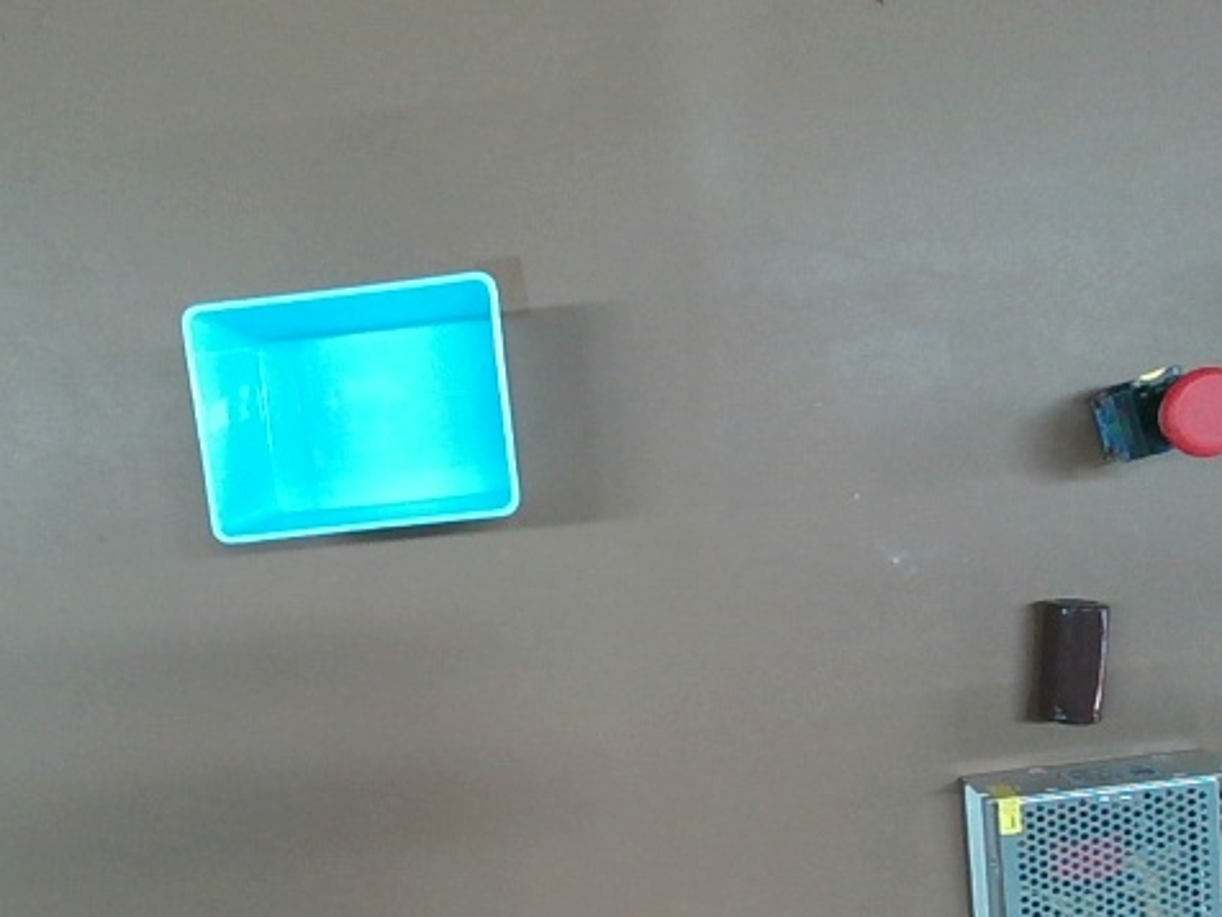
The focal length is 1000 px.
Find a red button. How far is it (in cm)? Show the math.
Pixel: (1207, 414)
Endpoints: (1206, 368), (1206, 455)
Apparent size = 455 - 368 = 87 px
Actual size ≈ 3.8 cm
Distance = focal length · actual size / apparent size = 1000 · 3.8 / 87 = 43.7 cm
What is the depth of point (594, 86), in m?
0.489
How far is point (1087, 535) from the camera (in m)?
0.511
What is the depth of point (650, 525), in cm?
51.9
